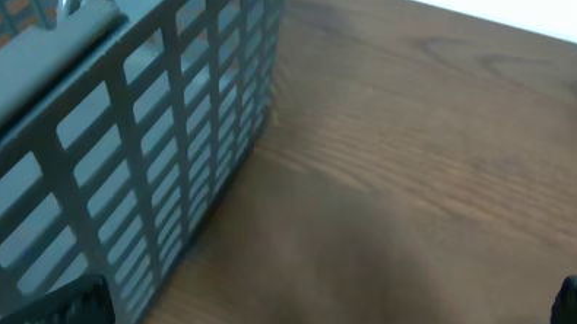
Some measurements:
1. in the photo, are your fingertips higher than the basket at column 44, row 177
No.
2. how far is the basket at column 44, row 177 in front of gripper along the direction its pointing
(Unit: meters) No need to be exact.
Around 0.06 m.
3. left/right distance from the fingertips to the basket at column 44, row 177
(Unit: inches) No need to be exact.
Left 4 in.
